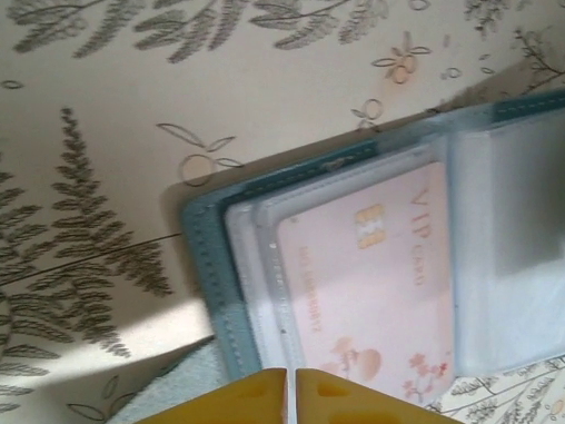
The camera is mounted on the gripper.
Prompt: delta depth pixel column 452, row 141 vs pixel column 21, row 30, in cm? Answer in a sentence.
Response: The range offset of pixel column 452, row 141 beyond pixel column 21, row 30 is 4.4 centimetres.

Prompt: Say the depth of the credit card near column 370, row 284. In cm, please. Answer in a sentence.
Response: The distance from the camera to the credit card near column 370, row 284 is 12.5 centimetres.

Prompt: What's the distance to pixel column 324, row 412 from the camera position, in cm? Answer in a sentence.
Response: The range from the camera to pixel column 324, row 412 is 6.9 centimetres.

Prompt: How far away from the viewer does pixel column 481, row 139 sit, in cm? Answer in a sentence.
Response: Pixel column 481, row 139 sits 12.8 centimetres from the camera.

